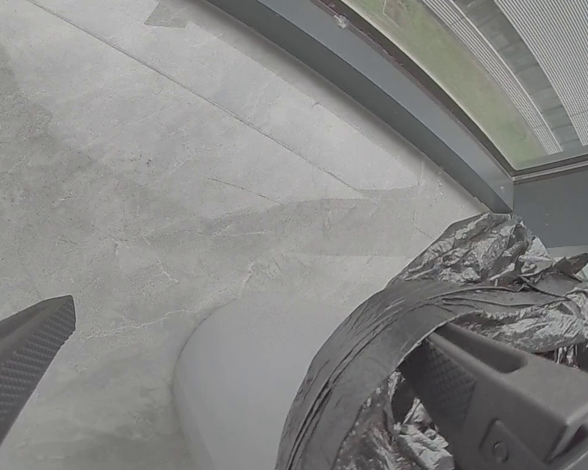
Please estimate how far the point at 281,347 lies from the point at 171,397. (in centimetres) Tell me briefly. approx 12.3 cm
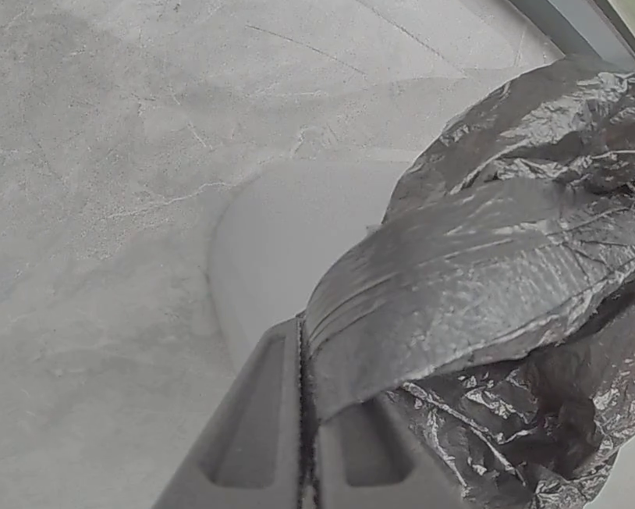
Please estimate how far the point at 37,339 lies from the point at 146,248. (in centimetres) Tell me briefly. approx 12.1 cm
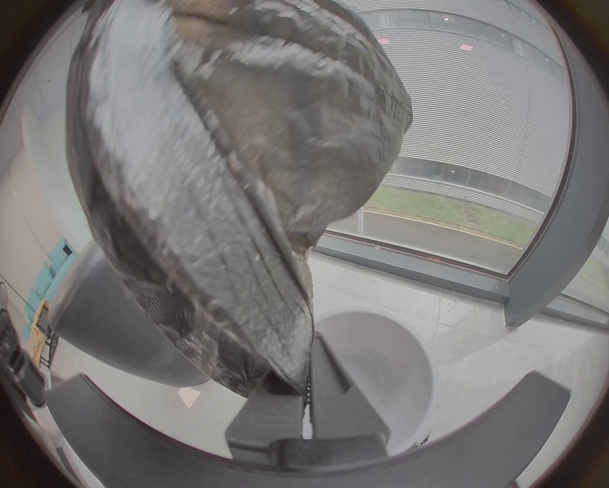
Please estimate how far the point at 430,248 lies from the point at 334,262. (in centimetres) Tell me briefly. approx 34.4 cm
